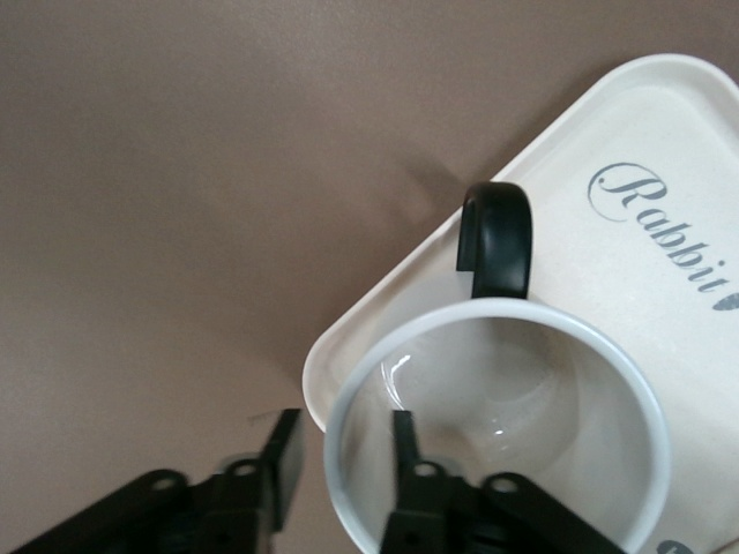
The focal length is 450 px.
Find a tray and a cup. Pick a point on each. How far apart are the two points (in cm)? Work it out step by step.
Tray: at (629, 179), depth: about 18.6 cm
Cup: at (512, 386), depth: about 20.5 cm
Difference in the image plane: about 10.1 cm
Depth difference = 20.5 - 18.6 = 1.9 cm
Straight-line distance = sqrt(difference in the image plane^2 + depth difference^2) = sqrt(10.1^2 + 1.9^2) = 10.3 cm
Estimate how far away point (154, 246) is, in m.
0.214
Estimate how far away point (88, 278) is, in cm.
22.0
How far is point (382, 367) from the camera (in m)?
0.207
